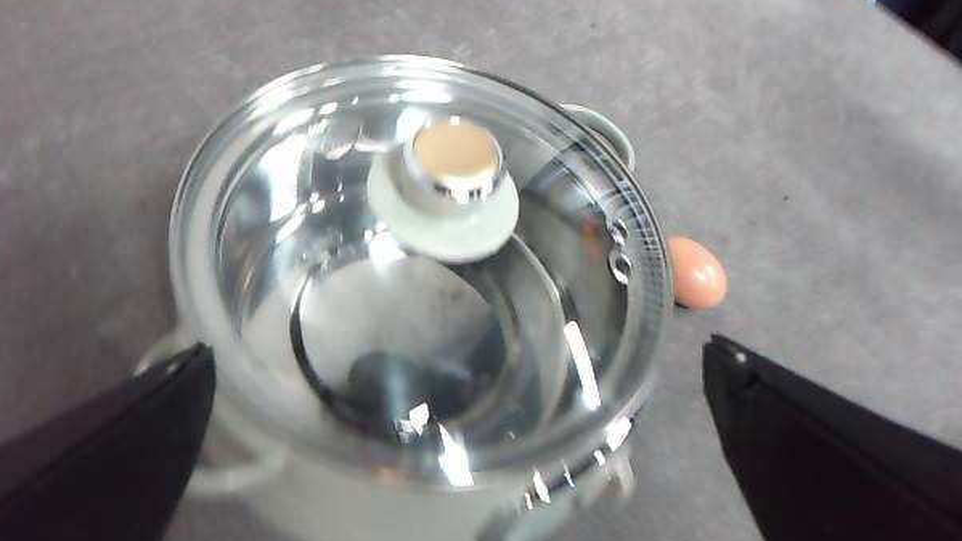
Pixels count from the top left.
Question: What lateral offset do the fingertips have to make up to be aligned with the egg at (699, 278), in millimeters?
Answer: 167 mm to the right.

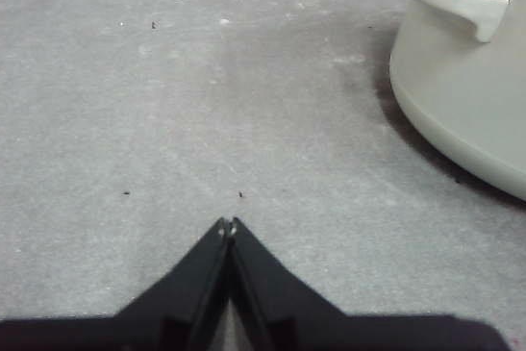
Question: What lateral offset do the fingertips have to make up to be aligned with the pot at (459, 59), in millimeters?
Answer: 134 mm to the right.

